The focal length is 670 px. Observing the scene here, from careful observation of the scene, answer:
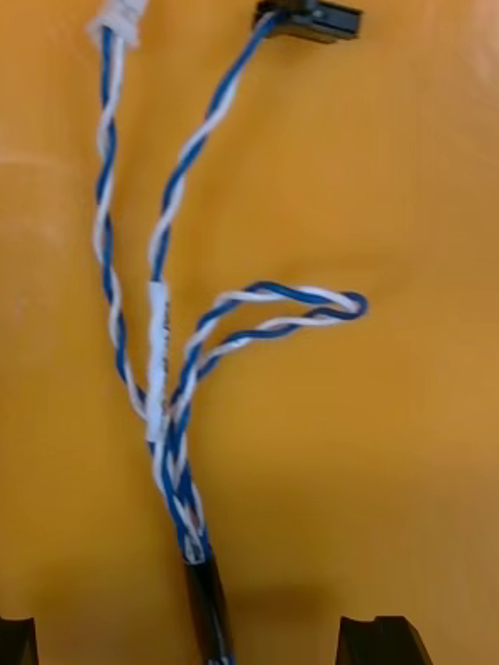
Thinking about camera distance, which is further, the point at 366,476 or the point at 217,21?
the point at 366,476

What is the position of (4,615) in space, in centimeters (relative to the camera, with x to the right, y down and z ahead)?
(-4.1, 4.8, 11.0)

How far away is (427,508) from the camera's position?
4.25 inches

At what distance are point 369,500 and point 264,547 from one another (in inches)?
0.72

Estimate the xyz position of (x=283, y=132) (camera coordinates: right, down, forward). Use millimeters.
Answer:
(4, -27, 90)

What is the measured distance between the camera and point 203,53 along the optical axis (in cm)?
8.7

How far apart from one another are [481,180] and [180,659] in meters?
0.090

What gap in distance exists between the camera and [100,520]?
10.6 centimetres

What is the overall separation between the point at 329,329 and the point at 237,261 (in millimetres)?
17

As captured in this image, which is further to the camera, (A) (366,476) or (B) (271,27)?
(A) (366,476)

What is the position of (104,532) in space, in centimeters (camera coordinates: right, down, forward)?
(-2.3, 3.2, 10.7)

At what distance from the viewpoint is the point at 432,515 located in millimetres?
108

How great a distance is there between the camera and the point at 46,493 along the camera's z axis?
10.4cm

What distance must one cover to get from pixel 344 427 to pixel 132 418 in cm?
3.2

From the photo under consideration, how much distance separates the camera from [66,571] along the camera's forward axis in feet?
0.355

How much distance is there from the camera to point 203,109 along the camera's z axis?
0.089 m

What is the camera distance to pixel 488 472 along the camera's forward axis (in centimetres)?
10.7

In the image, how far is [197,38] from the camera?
0.282ft

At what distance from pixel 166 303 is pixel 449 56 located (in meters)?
0.050

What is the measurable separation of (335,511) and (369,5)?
0.074 metres
